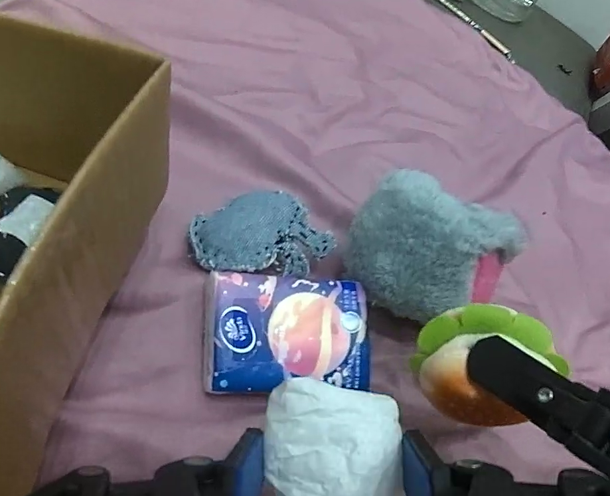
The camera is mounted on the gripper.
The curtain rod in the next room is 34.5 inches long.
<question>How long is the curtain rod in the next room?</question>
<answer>34.5 inches</answer>
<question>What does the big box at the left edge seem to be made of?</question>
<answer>Brown cardboard</answer>
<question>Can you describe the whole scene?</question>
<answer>Several items lie on a wrinkled pinkish-purple cloth, including a blue tissue packet, a fuzzy grey plush item, a blue-grey fabric piece and a bun-shaped toy with a green frill. An open cardboard box stands on the left. Black gripper parts show at the bottom and right, with a crumpled white item between the ones at the bottom.</answer>
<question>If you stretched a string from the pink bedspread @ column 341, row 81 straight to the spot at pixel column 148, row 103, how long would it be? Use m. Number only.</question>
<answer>0.22</answer>
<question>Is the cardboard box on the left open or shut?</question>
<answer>The box is open at the top.</answer>
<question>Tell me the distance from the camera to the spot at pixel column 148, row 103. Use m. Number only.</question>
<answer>0.17</answer>
